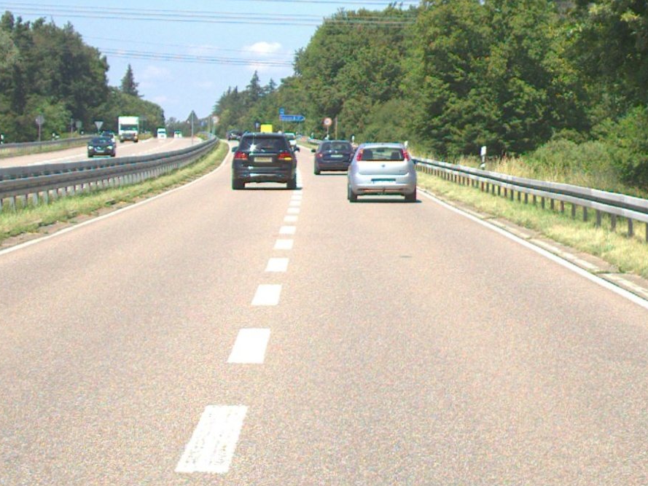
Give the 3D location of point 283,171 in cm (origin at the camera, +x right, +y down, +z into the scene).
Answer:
(-122, -211, 7454)

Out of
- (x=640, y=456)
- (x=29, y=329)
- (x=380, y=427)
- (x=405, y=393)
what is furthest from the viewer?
(x=29, y=329)

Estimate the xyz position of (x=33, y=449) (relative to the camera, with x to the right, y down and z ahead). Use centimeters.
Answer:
(-144, 102, 1251)

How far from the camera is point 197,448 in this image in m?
12.5

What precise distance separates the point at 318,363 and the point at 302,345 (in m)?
1.45

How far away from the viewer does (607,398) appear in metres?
15.0

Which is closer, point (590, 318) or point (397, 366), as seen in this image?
point (397, 366)

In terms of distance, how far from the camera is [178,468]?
462 inches

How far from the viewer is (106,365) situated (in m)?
17.1

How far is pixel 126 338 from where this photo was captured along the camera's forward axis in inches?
766

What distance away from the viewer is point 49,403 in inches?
577

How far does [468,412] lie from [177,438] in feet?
6.67

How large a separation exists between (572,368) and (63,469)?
6.03 m

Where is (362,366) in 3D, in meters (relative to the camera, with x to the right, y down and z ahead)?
(0.27, 0.84, 17.15)

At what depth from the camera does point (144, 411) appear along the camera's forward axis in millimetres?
14283

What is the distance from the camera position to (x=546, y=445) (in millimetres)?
12651

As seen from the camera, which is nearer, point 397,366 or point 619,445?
point 619,445

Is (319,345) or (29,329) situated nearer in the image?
(319,345)

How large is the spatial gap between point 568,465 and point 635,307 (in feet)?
37.5

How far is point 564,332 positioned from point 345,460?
26.9ft

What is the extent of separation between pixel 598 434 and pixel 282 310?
377 inches

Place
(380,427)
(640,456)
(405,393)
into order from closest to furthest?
(640,456) < (380,427) < (405,393)

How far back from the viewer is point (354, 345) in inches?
741
